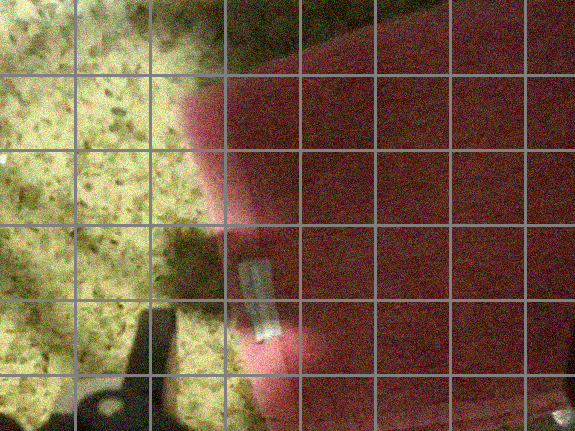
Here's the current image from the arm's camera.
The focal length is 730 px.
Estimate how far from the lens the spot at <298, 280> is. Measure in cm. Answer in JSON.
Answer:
{"estimate_cm": 22.9}
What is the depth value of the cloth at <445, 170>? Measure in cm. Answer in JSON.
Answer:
{"estimate_cm": 21.8}
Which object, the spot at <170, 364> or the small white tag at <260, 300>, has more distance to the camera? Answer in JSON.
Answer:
{"estimate": "small white tag at <260, 300>"}
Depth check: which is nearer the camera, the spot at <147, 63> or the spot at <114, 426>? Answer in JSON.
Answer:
{"estimate": "spot at <114, 426>"}
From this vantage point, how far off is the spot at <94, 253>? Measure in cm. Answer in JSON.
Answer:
{"estimate_cm": 23.0}
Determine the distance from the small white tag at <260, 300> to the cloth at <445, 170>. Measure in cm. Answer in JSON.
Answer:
{"estimate_cm": 6.9}
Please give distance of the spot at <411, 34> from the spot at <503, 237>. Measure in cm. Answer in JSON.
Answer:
{"estimate_cm": 6.9}
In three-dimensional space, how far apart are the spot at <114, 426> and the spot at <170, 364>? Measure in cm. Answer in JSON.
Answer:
{"estimate_cm": 2.5}
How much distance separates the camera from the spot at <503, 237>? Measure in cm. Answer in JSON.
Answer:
{"estimate_cm": 22.6}
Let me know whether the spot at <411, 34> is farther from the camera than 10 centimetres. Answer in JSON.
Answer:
{"estimate": true}
